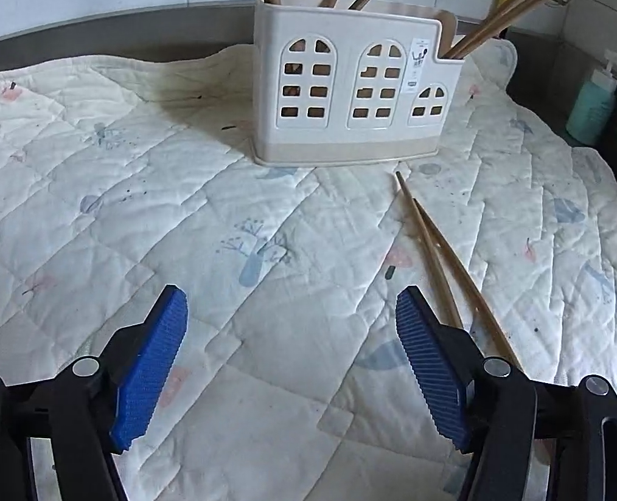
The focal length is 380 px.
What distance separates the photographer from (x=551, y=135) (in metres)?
0.44

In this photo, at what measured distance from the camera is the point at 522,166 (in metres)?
0.37

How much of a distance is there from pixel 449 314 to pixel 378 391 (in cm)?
7.3

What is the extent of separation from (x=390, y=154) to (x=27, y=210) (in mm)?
336

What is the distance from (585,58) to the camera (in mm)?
467

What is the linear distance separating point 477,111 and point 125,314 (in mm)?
482

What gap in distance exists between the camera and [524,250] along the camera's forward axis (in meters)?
0.28

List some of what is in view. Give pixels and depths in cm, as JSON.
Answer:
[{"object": "teal bottle", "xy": [592, 103], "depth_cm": 42.3}, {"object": "white plastic utensil holder", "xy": [352, 94], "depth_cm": 28.7}, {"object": "quilted mat", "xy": [75, 197], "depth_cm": 26.7}]

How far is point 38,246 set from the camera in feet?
0.75

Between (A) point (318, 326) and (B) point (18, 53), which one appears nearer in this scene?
(A) point (318, 326)

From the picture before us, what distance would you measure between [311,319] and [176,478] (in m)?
0.12

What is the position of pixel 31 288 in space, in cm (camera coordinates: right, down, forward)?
(-18.7, 3.4, 20.5)

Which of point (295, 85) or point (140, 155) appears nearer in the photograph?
point (295, 85)

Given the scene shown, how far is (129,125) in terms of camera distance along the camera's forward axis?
34.5 centimetres

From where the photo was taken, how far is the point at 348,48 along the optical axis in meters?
0.25

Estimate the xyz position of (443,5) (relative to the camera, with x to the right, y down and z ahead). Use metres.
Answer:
(0.197, -0.335, 0.419)

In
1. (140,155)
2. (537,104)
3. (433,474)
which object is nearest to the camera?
(433,474)

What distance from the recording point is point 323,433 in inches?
7.08
